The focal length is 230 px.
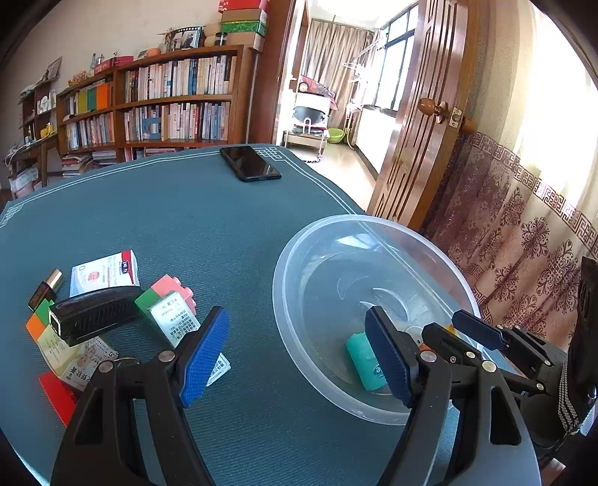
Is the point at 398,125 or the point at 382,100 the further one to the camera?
the point at 382,100

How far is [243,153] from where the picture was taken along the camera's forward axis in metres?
0.445

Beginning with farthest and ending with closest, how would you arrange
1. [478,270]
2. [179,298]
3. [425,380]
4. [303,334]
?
1. [478,270]
2. [303,334]
3. [179,298]
4. [425,380]

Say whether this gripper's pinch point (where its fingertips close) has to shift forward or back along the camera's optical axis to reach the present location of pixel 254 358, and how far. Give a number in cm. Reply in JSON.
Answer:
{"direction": "forward", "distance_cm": 3.1}

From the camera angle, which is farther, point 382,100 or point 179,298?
point 382,100

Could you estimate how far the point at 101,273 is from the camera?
0.505ft

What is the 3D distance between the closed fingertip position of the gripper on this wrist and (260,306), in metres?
0.076

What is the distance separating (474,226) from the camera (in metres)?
0.518

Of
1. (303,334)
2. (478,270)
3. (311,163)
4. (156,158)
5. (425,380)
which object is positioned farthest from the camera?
(311,163)

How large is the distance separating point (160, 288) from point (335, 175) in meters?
2.770

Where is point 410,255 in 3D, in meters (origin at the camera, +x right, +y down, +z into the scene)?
(0.147, 0.008, 0.268)

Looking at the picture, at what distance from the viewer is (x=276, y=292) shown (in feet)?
0.561

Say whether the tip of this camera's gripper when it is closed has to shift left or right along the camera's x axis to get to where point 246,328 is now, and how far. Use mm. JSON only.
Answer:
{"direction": "left", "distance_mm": 40}

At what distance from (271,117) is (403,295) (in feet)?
3.948

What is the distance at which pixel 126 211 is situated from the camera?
0.853 ft

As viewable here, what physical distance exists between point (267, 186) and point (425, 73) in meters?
0.929

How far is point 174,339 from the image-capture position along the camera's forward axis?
0.121 meters

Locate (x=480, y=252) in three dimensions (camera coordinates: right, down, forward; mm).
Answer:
(575, 9, 545)

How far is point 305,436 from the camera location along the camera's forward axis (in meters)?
0.121

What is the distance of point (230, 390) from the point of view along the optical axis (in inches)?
5.46

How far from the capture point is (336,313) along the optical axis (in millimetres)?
203

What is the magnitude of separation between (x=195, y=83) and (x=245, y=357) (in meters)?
1.242

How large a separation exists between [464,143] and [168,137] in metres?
1.359

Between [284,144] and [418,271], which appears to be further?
[284,144]

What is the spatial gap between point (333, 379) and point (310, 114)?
3.018 m

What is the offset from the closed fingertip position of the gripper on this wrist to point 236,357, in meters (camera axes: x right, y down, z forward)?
(-0.045, 0.048, 0.029)

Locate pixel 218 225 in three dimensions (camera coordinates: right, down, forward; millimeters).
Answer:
(-95, -30, 271)
